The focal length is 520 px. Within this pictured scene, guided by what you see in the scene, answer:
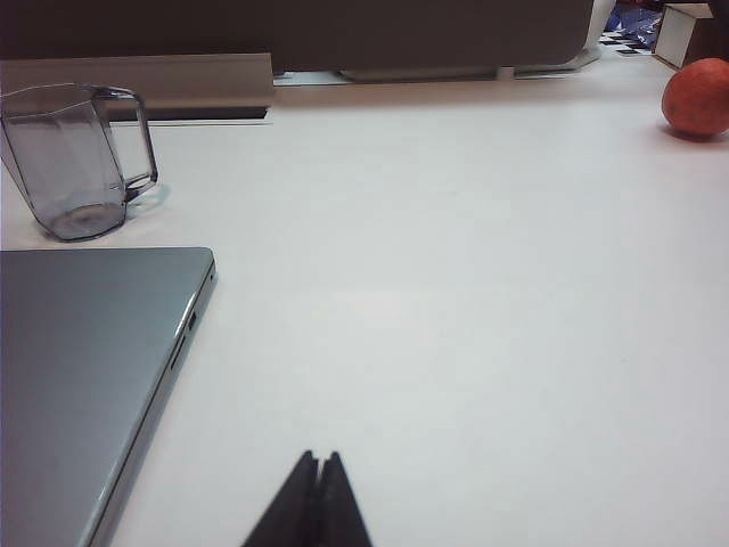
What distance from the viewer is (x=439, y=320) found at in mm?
320

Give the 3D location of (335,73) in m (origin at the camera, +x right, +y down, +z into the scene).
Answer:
(-0.053, -0.293, 0.768)

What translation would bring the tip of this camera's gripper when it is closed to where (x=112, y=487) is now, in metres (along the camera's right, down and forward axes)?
(-0.098, 0.052, 0.119)

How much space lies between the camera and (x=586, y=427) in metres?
0.26

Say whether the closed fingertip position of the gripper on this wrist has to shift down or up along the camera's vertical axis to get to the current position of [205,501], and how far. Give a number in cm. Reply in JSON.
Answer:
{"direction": "down", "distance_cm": 6.4}

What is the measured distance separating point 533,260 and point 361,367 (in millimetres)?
159

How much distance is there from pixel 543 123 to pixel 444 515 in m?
0.49

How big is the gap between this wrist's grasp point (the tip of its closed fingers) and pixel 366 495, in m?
0.15

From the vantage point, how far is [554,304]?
33.1 cm

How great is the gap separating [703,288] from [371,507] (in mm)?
262

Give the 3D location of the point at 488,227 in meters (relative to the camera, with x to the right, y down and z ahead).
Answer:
(0.093, -0.035, 0.410)

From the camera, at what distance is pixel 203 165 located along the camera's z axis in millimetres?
520

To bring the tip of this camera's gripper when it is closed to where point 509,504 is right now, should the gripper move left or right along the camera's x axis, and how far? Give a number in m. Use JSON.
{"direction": "right", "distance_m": 0.068}

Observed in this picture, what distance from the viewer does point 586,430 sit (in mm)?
253

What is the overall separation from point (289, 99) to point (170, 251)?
396mm

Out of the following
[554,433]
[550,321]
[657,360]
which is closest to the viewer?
[554,433]

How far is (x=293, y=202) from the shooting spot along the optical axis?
0.45 meters

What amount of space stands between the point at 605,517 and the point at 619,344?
0.11 meters

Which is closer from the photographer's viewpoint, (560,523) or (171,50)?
(560,523)

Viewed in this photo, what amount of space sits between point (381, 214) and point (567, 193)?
0.17 m

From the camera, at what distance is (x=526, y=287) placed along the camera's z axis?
0.34 m

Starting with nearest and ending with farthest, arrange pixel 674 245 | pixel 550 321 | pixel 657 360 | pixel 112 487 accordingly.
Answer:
pixel 112 487 → pixel 657 360 → pixel 550 321 → pixel 674 245

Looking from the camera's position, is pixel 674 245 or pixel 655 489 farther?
pixel 674 245

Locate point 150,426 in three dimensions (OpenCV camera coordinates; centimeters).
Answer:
(-10.8, 7.6, 25.6)

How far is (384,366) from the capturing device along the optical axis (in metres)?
0.29

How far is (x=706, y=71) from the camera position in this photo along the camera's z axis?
1.678 feet

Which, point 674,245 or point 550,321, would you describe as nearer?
point 550,321
